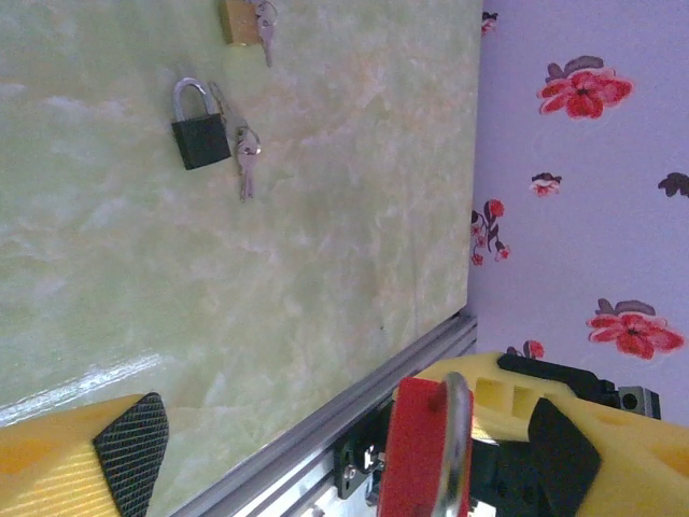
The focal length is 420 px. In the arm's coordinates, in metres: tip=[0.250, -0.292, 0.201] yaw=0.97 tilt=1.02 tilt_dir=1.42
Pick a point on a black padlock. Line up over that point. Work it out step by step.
Black padlock: at (199, 135)
Where the gripper would land: (33, 288)
Error right in the picture: about 0.086 m
Error up in the picture: about 0.082 m
Picture right, in the arm's axes = (cos(yaw), sin(yaw)) = (cos(0.97), sin(0.97)) = (0.565, 0.825)
Picture up, in the arm's axes = (-sin(yaw), cos(yaw)) = (-0.825, 0.565)
Move = error right * picture right + error up * picture up = 0.086 * (0.565, 0.825) + 0.082 * (-0.825, 0.565) = (-0.019, 0.117) m
Goal = tip + move = (0.250, -0.292) + (-0.019, 0.117) = (0.231, -0.175) m
Length of the move = sqrt((-0.019)^2 + 0.117^2) = 0.119 m
Lined up to begin with (within 0.02 m)? 0.119 >= 0.02, so no
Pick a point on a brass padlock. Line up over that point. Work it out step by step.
Brass padlock: at (244, 21)
Where the gripper would land: (33, 288)
Error right in the picture: about 0.123 m
Error up in the picture: about 0.159 m
Picture right, in the arm's axes = (cos(yaw), sin(yaw)) = (cos(0.97), sin(0.97)) = (0.565, 0.825)
Picture up, in the arm's axes = (-sin(yaw), cos(yaw)) = (-0.825, 0.565)
Move = error right * picture right + error up * picture up = 0.123 * (0.565, 0.825) + 0.159 * (-0.825, 0.565) = (-0.062, 0.191) m
Goal = tip + move = (0.250, -0.292) + (-0.062, 0.191) = (0.188, -0.101) m
Length of the move = sqrt((-0.062)^2 + 0.191^2) = 0.201 m
Lined up to begin with (within 0.02 m)? 0.201 >= 0.02, so no
